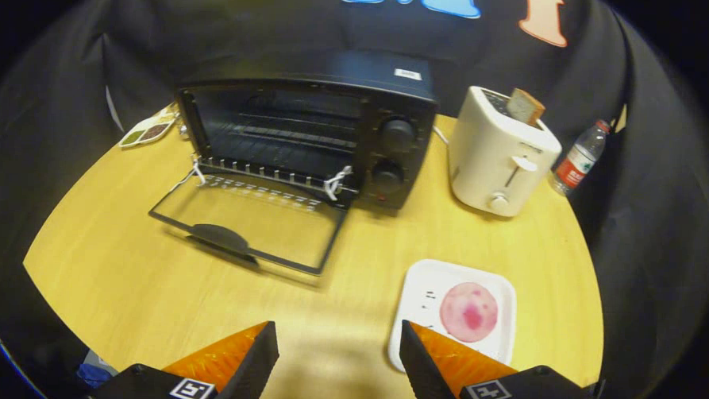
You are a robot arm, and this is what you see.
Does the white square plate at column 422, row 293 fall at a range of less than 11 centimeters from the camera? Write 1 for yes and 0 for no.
0

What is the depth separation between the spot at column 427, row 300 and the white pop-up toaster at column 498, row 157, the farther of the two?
approximately 5.4 centimeters

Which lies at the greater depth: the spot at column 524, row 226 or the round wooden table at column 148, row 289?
the spot at column 524, row 226

